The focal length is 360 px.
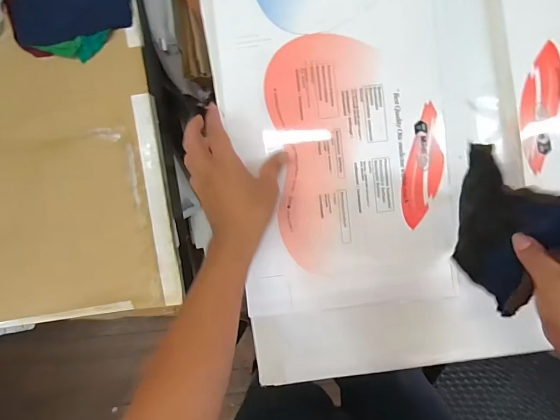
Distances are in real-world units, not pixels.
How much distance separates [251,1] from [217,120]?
17.4 centimetres

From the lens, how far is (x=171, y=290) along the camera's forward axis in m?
0.53

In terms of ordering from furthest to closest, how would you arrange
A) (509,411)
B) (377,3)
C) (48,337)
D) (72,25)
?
(48,337) → (509,411) → (72,25) → (377,3)

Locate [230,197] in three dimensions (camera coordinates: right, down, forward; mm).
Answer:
(-52, -13, 381)

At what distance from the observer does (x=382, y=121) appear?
46.4 centimetres

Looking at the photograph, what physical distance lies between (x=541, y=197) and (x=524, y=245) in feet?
0.22

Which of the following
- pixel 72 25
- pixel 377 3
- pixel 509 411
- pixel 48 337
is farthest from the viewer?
pixel 48 337

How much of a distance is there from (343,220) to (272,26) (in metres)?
0.27

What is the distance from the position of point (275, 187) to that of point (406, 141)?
7.33 inches

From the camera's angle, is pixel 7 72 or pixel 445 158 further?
pixel 7 72

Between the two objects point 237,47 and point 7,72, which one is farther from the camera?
point 7,72

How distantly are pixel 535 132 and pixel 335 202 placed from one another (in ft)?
0.85

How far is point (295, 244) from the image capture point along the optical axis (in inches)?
18.67

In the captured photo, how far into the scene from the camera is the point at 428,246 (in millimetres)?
467

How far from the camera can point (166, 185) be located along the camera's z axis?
0.54 meters

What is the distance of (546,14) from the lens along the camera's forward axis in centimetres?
44.4

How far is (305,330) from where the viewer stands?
0.48 meters

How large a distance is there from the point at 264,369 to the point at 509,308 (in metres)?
0.30

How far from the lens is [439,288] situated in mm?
468

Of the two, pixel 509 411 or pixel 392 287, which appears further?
pixel 509 411

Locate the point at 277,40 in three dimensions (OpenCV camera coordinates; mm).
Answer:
(-3, -217, 467)

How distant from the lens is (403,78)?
0.47 metres

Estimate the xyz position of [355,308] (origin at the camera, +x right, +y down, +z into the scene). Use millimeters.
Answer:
(101, 130, 480)
